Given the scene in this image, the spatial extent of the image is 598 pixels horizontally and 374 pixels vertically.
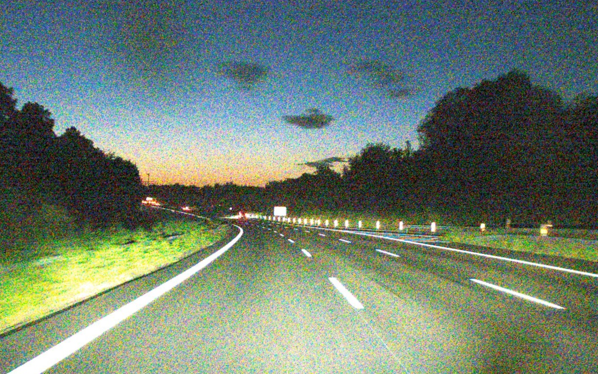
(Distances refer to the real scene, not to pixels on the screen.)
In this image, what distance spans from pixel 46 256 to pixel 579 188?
1828 inches

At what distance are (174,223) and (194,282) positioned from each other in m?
28.4

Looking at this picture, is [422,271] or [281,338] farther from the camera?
[422,271]

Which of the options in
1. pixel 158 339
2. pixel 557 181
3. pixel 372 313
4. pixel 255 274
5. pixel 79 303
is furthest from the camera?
pixel 557 181

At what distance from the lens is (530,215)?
205 ft

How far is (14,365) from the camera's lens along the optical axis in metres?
7.64

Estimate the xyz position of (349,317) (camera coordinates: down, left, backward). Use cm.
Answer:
(194, -79, -1157)

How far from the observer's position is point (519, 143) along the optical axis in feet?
215

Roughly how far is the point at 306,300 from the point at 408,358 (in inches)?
229

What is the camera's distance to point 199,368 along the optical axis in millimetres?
7595

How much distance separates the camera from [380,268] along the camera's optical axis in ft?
75.9

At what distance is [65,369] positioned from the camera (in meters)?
7.56

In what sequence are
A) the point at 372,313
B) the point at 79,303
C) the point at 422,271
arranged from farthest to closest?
the point at 422,271
the point at 79,303
the point at 372,313

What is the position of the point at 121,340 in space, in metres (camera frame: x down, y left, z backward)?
(1.84, 2.25, -9.41)

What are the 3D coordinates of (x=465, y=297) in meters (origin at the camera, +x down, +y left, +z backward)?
(2.10, -3.33, -14.91)

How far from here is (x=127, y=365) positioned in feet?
25.2

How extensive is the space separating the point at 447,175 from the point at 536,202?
53.9 feet

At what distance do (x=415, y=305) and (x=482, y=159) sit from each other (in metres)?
60.9

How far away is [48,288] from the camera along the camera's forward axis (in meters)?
13.4

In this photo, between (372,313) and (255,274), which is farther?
(255,274)

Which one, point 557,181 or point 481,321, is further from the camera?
point 557,181

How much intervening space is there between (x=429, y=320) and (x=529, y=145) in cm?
5597

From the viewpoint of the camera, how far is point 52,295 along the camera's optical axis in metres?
13.3
